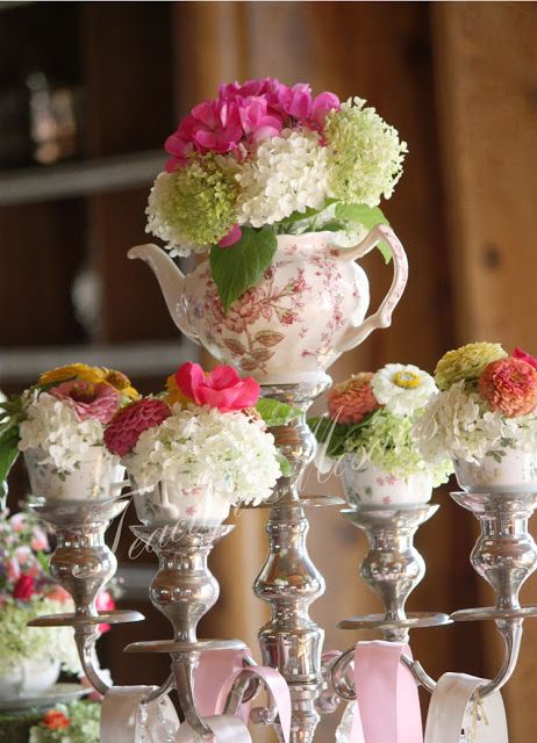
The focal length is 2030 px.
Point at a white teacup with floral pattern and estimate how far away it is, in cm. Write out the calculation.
Pixel: (77, 481)
Edges: (28, 475), (123, 476)
Apparent size = √((123 − 28)² + (476 − 475)²) = 95 px
Real size ≈ 8.2 cm
Depth = focal length × real size ÷ apparent size = 2030 × 8.2 ÷ 95 = 175.2 cm
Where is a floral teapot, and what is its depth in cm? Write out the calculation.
Pixel: (284, 307)
Edges: (172, 316), (400, 295)
Apparent size = √((400 − 172)² + (316 − 295)²) = 229 px
Real size ≈ 19.7 cm
Depth = focal length × real size ÷ apparent size = 2030 × 19.7 ÷ 229 = 174.6 cm
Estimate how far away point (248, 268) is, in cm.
169.6
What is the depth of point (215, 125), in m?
1.700
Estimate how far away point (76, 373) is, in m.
1.784
